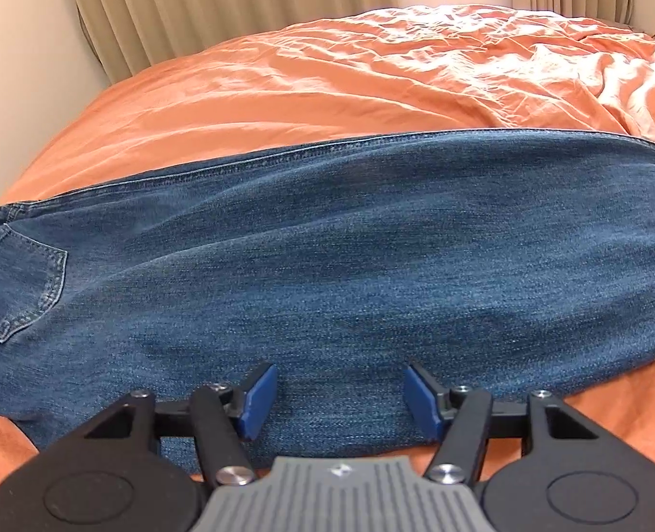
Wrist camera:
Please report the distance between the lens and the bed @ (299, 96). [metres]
Approximately 0.39 metres.

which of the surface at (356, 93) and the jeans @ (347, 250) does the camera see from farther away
The surface at (356, 93) lies farther out.

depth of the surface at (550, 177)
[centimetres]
Close to 22 centimetres.

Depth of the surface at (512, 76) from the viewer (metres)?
I'd say 0.35 metres.

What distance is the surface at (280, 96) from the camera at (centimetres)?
It's about 40 centimetres away.

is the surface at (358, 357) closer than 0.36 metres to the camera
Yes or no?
Yes.

